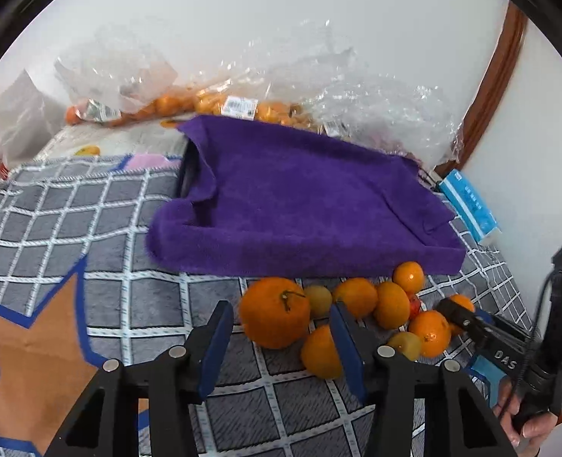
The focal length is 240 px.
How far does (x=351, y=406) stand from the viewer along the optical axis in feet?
0.363

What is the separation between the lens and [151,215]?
169 mm

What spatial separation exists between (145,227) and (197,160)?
87mm

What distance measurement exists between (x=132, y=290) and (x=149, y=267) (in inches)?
0.81

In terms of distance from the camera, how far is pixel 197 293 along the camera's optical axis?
0.144m

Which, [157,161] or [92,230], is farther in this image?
[157,161]

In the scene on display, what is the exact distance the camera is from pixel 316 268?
16.9 cm

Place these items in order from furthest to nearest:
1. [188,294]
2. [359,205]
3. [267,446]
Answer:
[359,205] > [188,294] > [267,446]

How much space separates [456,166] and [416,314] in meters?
0.664

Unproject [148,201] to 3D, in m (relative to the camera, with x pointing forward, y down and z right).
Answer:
(0.180, -0.025, -0.115)

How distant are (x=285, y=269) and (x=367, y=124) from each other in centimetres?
32.8

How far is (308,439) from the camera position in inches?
3.57

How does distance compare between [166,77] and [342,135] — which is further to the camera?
[342,135]

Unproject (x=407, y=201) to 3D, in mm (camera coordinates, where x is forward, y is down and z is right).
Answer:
(319, -45, 192)

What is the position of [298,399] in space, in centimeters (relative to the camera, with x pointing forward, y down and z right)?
(10.9, 9.8, 1.0)

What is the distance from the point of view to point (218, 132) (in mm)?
267

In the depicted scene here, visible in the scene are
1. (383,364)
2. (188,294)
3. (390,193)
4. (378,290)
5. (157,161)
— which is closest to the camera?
(383,364)

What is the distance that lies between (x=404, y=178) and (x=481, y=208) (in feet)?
0.609

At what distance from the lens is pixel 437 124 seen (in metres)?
0.440

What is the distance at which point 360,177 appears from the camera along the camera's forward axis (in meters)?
0.322

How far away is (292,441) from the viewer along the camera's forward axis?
88 mm

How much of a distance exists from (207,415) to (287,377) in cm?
5.2

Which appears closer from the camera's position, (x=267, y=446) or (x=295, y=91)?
(x=267, y=446)
